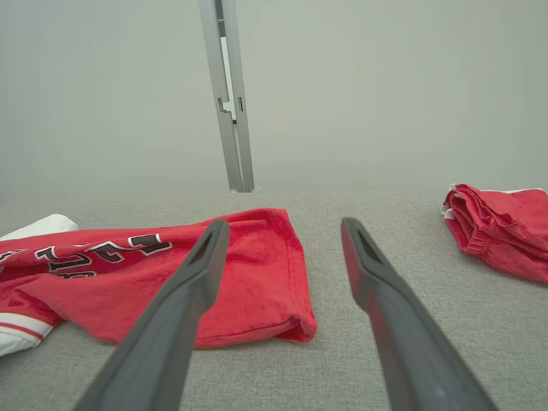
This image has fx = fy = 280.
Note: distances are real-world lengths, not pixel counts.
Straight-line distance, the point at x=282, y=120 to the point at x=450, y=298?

58.7 cm

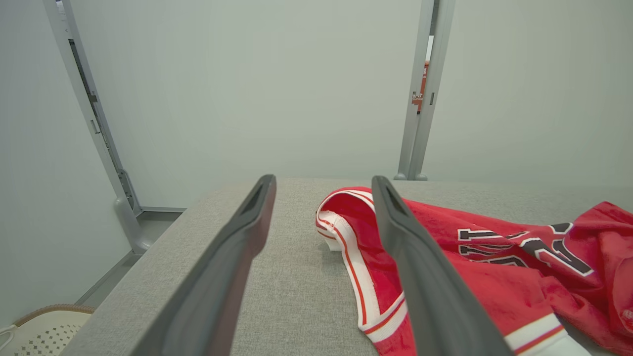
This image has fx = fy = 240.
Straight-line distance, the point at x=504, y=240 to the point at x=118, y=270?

87.0 cm

